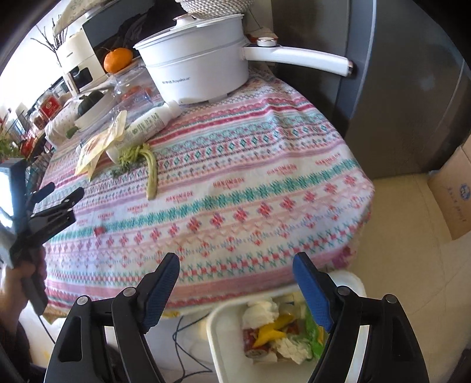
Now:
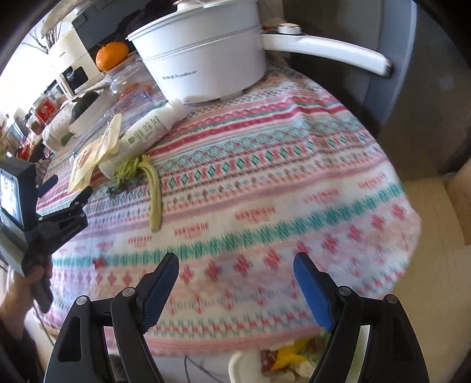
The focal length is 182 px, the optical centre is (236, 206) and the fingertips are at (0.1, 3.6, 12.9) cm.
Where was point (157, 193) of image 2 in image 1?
[154, 172]
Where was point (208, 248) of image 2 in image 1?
[191, 208]
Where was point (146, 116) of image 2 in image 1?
[147, 113]
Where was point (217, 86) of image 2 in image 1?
[206, 90]
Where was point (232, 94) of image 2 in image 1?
[218, 96]
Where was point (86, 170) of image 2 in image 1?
[94, 155]
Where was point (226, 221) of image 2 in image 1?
[207, 189]
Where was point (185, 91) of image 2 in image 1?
[180, 94]
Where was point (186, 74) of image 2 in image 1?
[181, 80]
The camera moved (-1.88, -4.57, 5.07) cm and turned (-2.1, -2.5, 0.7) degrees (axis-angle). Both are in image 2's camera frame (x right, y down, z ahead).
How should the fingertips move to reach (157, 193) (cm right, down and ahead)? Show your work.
In image 1: (154, 172)
Lens distortion: too large to triangulate
Depth by eye ≈ 21.0 cm
Right of the camera ≈ -9.9 cm
Down from the camera ≈ -1.7 cm
From the fingertips = (right, down, depth) - fingertips = (-9.9, -1.7, 21.0) - (0.1, 3.6, 12.9) = (-10.0, -5.3, 8.1) cm
Between the fingers? no
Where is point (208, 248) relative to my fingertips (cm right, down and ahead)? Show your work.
In image 1: (191, 208)
Lens distortion: small
Without the rotation = (191, 208) rotated by (2.1, 2.5, -0.7) degrees = (199, 202)
Disparity in y = 202 - 248 = -46 px
Pixels from centre = 202 - 206 = -4 px
Depth = (focal length · move down - pixels from centre · move ahead) / disparity = (182 · (-4.57) - (-4) · 5.07) / (-46) = (-831.74 - (-20.28)) / (-46) = -811.46 / (-46) = 17.6 cm
Right of the camera ≈ -2.9 cm
Down from the camera ≈ 4.2 cm
From the fingertips = (right, down, depth) - fingertips = (-2.9, 4.2, 17.6) - (0.1, 3.6, 12.9) = (-3.0, 0.6, 4.7) cm
Between the fingers? no
